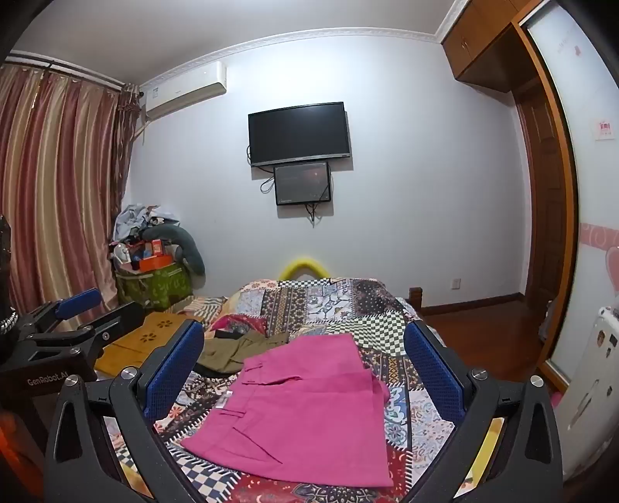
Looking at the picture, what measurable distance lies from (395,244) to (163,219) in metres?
1.889

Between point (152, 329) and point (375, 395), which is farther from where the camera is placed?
point (152, 329)

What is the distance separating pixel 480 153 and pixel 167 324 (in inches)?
97.26

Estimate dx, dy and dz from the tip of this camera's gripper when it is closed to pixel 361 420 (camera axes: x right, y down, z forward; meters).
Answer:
(0.102, 0.252, 0.209)

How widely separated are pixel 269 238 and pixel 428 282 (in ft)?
4.319

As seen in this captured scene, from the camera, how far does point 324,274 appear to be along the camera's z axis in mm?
1793

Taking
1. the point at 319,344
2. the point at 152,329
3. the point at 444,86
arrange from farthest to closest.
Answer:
the point at 444,86 → the point at 152,329 → the point at 319,344

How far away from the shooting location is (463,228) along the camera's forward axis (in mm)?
1607

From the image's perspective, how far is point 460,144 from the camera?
1.467m

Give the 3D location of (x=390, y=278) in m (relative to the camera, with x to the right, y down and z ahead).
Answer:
(0.683, 0.173, 1.765)

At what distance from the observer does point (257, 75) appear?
1553mm

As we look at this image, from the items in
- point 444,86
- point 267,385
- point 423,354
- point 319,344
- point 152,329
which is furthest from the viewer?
point 444,86

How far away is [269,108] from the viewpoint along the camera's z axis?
1.609 meters

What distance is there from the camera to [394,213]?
1.662m

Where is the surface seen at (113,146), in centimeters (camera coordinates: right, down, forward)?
(-179.1, -103.7, 154.4)

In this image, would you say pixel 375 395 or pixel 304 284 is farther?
pixel 304 284

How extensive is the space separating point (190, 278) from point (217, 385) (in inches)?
63.13

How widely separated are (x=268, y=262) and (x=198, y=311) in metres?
0.790

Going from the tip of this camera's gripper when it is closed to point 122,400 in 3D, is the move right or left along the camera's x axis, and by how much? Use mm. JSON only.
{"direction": "left", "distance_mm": 61}

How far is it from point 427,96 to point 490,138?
2.233ft

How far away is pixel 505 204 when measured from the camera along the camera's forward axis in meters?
1.499

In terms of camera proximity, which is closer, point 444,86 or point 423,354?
point 423,354

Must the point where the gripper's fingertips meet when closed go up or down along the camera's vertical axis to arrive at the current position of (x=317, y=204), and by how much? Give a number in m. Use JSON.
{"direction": "up", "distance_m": 0.421}

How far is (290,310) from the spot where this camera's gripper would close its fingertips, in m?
0.843

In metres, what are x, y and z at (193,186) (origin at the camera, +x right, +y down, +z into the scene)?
(-0.927, -0.596, 1.817)

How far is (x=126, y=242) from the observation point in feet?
5.584

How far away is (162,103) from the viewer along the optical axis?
1559 mm
